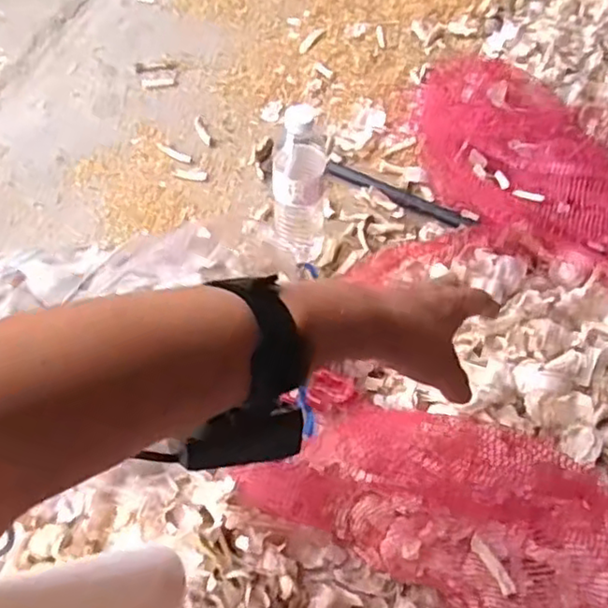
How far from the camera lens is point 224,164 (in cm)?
94.1

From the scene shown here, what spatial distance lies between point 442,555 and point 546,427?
0.523 ft

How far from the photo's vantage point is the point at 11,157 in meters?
0.97

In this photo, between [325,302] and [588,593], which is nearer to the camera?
[325,302]

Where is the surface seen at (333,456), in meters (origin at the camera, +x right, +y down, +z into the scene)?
(0.031, 0.159, 0.673)

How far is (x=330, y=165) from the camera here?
927mm

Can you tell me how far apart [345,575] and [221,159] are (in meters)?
0.59

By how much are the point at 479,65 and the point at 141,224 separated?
1.701 feet

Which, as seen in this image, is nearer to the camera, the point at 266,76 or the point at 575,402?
the point at 575,402

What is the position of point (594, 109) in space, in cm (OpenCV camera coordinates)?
(41.3, -27.6, 91.8)

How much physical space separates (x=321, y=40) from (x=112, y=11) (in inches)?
14.88

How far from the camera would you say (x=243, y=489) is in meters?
0.66

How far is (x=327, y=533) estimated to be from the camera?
2.209 ft

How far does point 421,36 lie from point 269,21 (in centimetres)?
26.2

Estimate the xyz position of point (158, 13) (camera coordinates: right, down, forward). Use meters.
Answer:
(-0.252, -0.503, 1.118)

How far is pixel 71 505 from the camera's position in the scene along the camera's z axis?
27.71 inches

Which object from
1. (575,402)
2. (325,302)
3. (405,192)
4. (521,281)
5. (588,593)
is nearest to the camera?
(325,302)

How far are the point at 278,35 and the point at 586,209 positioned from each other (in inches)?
23.73

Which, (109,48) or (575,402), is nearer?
(575,402)

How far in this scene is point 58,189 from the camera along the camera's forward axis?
3.057 feet

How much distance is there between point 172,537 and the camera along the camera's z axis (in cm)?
62.1

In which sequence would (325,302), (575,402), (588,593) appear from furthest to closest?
1. (575,402)
2. (588,593)
3. (325,302)

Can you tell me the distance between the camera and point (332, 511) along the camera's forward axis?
0.67 meters
